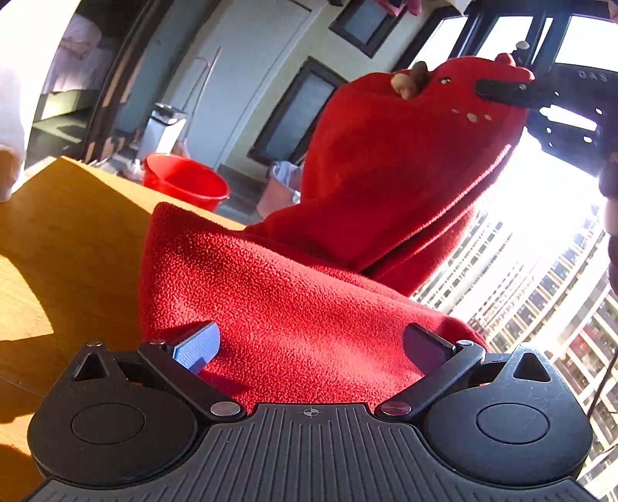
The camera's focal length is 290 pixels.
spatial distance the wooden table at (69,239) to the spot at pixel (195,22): 2.30 m.
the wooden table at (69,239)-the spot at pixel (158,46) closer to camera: The wooden table at (69,239).
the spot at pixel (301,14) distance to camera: 1.68 m.
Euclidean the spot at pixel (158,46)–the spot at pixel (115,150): 0.87 m.
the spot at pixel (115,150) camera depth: 1.38 m.
